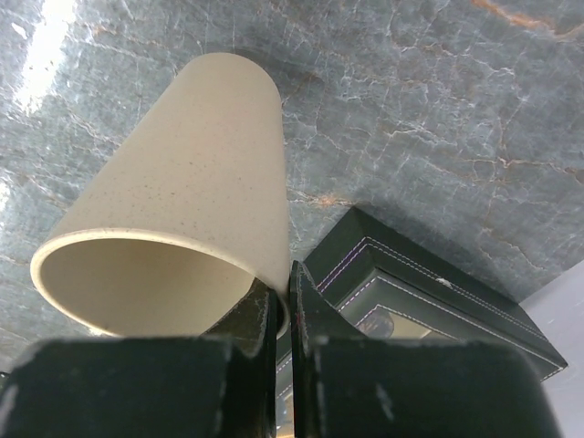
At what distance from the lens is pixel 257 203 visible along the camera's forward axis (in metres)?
0.119

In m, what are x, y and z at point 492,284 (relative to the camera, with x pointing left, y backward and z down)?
(-0.213, -0.373, 0.068)

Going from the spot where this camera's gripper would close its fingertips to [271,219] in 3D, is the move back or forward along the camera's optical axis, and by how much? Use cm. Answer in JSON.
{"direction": "back", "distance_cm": 2.7}

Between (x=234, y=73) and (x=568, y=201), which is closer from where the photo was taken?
(x=234, y=73)

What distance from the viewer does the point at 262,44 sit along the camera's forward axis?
22.7 cm

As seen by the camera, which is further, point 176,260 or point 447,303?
point 447,303

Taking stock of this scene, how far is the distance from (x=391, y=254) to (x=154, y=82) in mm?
206

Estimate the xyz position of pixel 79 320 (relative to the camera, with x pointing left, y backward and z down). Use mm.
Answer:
(81, -136, 39)

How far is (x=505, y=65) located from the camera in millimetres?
246

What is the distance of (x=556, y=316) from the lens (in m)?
0.390

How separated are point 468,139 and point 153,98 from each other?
23.5 centimetres

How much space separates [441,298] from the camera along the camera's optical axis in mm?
271

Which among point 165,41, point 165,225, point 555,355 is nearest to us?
point 165,225

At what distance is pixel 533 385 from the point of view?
0.032 meters

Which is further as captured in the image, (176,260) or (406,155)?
(406,155)

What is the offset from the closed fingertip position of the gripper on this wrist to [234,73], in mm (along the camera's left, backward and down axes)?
(26, -24, -92)

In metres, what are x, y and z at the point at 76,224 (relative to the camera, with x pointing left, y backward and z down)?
(0.059, -0.097, 0.001)

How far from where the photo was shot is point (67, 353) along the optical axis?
0.034 m

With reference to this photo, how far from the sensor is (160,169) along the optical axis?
110mm

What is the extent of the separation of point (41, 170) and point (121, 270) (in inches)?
6.59

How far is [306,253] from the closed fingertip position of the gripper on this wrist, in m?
0.179

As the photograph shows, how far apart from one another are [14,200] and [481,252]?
0.408m

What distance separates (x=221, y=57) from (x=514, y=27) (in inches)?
7.68

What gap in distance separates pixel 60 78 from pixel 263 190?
0.623ft

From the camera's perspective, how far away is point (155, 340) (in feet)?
0.113

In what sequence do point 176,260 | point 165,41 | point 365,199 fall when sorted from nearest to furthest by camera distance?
point 176,260, point 165,41, point 365,199

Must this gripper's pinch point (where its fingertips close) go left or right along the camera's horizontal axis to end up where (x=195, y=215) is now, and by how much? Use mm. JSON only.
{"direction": "left", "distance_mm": 24}
